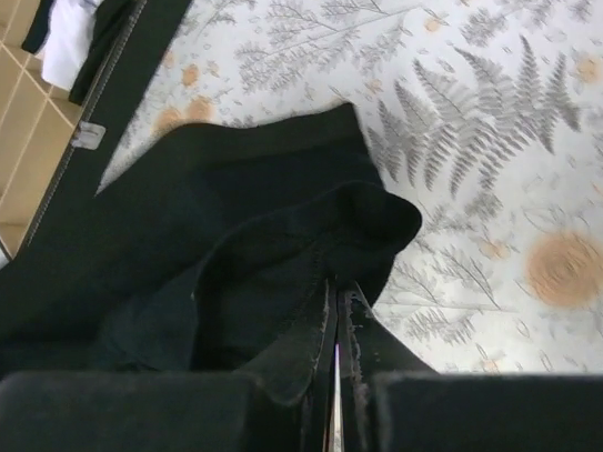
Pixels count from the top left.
With x growing to the right, is centre_x minus the black cloth at pixel x=112, y=14's x less than zero? Answer in JSON.
=> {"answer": "no"}
Which border of the frame, right or left, lies furthest from the black cloth at pixel x=112, y=14? Answer in JSON.
=> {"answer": "right"}
If this photo were flipped vertically, which side would the flowery table cover at pixel x=576, y=89 be on, left or right? Answer in JSON.
=> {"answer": "right"}
